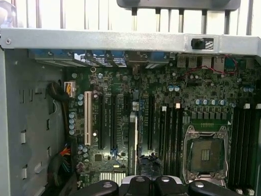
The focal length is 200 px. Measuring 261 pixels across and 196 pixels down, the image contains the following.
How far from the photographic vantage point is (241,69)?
0.32 metres

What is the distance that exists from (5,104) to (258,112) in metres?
0.36

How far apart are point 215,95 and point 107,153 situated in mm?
206

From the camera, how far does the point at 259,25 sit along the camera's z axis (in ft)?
1.10

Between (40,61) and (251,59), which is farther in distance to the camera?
(251,59)

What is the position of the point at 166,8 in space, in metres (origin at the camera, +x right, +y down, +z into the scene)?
(0.062, -0.151, 0.334)

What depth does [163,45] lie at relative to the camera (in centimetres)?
17.2

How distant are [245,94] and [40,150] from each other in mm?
322

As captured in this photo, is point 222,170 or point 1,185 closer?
point 1,185

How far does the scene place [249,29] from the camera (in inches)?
13.22

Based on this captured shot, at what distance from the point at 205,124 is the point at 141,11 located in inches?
8.63

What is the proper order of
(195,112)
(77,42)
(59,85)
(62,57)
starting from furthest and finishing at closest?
(195,112)
(59,85)
(62,57)
(77,42)

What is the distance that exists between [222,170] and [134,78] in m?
0.22

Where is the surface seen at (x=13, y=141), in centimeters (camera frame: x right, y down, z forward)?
(-11.2, 4.2, 19.2)

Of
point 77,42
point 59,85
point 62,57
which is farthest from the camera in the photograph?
point 59,85

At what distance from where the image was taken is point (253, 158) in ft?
1.08

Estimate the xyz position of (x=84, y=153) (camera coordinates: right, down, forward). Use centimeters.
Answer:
(-7.6, 9.2, 33.2)

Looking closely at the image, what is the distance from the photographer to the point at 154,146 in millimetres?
330

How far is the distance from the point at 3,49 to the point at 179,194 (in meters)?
0.18

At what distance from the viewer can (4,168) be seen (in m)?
0.19

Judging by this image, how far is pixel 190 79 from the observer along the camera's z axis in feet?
1.05

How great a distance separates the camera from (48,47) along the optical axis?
174mm

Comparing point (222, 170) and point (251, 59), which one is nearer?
point (251, 59)
